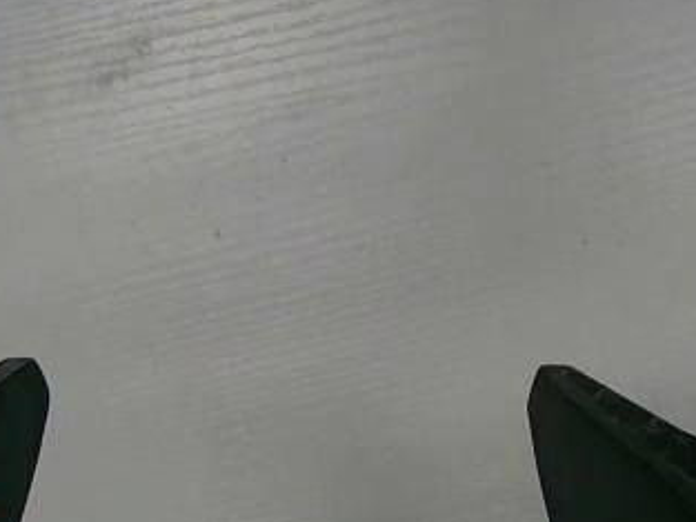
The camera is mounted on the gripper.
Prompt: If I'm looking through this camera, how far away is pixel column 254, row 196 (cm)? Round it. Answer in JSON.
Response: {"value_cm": 27}

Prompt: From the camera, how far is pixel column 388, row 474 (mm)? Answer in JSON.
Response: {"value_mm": 274}

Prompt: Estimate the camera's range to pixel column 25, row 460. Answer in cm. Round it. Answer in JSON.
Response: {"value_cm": 14}

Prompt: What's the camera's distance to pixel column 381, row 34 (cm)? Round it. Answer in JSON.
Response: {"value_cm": 27}

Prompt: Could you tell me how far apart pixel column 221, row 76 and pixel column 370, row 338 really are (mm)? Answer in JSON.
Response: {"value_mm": 94}

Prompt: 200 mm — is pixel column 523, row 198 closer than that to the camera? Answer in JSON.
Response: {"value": false}

